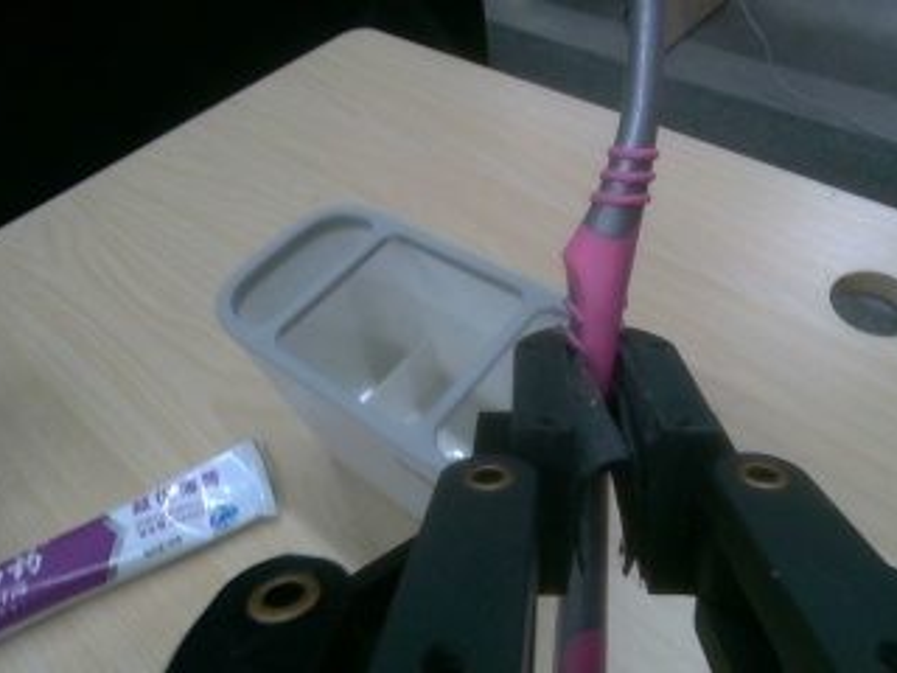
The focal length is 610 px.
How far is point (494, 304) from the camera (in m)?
0.24
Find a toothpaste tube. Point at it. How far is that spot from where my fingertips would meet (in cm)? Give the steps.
Where the fingertips would meet: at (579, 371), depth ~ 11.2 cm
Toothpaste tube: at (217, 497), depth ~ 29.4 cm
Ahead = object depth - fingertip depth = 29.4 - 11.2 = 18.2 cm
Right of the fingertips ~ -16.1 cm
Down from the fingertips ~ 7.2 cm
Straight-line distance = sqrt(ahead**2 + right**2 + down**2) = sqrt(18.2**2 + (-16.1)**2 + 7.2**2) = 25.3 cm
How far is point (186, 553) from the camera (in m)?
0.29
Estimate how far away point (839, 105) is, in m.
1.51
